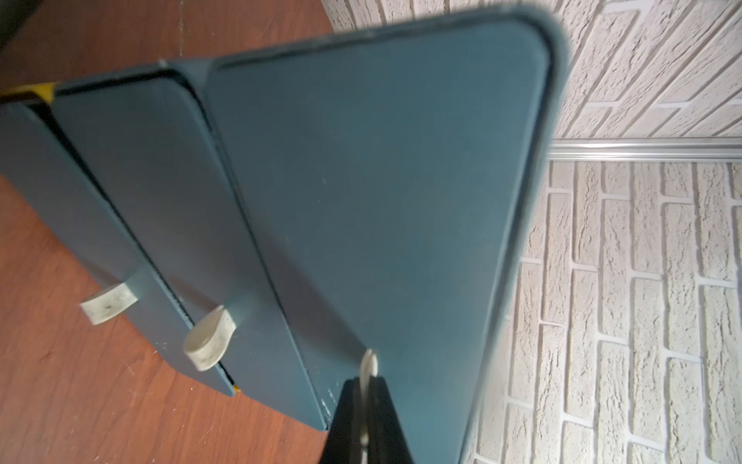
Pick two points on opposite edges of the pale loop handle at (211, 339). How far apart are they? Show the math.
True span ≈ 1.8 cm
Edge pixels: (196, 324), (225, 352)
Apparent span = √((225 - 196)² + (352 - 324)²) = 40 px
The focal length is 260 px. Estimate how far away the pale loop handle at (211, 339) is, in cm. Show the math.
Distance from the camera = focal length · true span / apparent span = 260 · 1.8 / 40 = 11.7 cm
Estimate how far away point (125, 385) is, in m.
0.188
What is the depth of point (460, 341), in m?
0.077
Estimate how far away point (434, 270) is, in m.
0.066
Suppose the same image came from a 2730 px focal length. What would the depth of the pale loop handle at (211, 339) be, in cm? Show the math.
Distance from the camera = focal length · true span / apparent span = 2730 · 1.8 / 40 = 122.8 cm
